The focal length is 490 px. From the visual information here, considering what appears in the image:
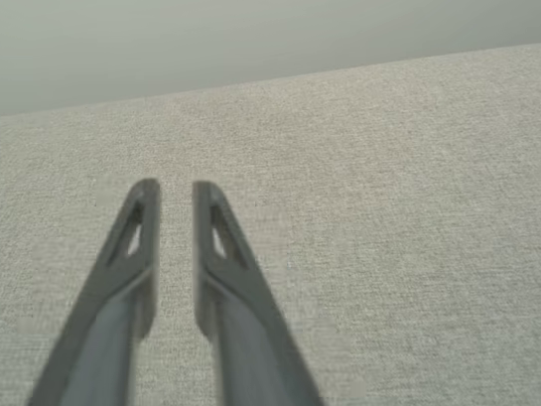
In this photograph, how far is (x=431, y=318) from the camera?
0.229 meters

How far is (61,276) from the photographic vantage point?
0.248m

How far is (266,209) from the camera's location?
28.2cm

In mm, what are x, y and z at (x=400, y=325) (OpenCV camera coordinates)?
(52, 50, 226)

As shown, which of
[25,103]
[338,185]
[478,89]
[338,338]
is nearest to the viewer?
[338,338]

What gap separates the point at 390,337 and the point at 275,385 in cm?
16.7

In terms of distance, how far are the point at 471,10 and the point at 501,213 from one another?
40.4cm

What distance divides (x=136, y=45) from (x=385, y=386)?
534 mm

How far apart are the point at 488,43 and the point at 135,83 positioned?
17.23 inches

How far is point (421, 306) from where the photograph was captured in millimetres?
233

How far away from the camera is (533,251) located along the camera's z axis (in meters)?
0.255

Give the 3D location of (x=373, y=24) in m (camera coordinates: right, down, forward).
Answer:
(0.121, -0.212, 0.600)

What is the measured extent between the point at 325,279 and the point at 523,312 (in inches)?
3.10

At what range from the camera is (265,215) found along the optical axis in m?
0.279

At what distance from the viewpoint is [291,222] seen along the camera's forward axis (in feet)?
0.897

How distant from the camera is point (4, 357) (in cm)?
21.4

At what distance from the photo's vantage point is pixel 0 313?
0.232 meters

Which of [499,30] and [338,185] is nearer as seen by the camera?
[338,185]

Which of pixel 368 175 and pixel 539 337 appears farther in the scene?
pixel 368 175

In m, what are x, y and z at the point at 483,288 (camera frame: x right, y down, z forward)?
(0.089, 0.036, 0.240)

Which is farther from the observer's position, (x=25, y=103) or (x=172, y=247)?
(x=25, y=103)

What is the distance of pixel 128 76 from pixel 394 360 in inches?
21.43

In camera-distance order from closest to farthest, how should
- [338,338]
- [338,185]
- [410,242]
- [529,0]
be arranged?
[338,338] < [410,242] < [338,185] < [529,0]
